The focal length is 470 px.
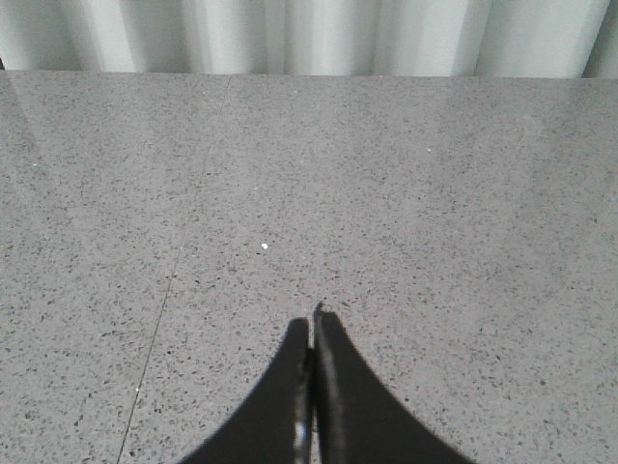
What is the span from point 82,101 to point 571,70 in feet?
1.934

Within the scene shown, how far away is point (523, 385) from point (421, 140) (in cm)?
27.1

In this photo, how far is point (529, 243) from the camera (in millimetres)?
374

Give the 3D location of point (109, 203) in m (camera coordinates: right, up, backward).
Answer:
(-0.165, 0.015, -0.402)

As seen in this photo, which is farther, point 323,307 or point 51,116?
point 51,116

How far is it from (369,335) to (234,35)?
0.416 meters

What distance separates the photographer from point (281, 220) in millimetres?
389

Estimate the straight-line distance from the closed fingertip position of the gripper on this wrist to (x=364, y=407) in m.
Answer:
0.043

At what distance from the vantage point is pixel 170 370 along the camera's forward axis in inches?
11.26

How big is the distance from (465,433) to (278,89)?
42.7cm

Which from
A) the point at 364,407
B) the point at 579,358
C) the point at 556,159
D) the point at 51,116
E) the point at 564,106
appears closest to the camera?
the point at 364,407

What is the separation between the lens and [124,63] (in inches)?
23.14

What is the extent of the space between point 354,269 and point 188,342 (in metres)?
0.127

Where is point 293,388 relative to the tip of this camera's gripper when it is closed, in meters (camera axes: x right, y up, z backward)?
(-0.005, 0.003, 0.035)

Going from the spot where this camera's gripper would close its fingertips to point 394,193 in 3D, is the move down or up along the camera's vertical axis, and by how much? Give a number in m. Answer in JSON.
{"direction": "up", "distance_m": 0.056}

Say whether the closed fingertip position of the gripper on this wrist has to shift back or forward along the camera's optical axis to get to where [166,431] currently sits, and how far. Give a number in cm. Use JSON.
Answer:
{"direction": "forward", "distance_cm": 14.2}

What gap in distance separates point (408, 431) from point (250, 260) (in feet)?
0.958

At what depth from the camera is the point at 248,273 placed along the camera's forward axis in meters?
0.345

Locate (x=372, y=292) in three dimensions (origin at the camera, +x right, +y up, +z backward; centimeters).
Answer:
(4.7, -5.0, -33.4)

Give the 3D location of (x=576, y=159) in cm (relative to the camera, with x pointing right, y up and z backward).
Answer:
(26.2, 6.0, -46.4)

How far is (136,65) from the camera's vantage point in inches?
23.18

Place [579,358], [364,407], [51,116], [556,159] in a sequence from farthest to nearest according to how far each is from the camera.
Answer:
1. [51,116]
2. [556,159]
3. [579,358]
4. [364,407]

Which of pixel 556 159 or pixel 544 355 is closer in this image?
pixel 544 355

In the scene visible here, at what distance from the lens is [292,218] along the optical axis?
0.391 metres

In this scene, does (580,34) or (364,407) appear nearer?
(364,407)

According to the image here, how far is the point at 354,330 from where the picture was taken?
1.016 feet

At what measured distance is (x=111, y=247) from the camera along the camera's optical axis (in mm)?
362
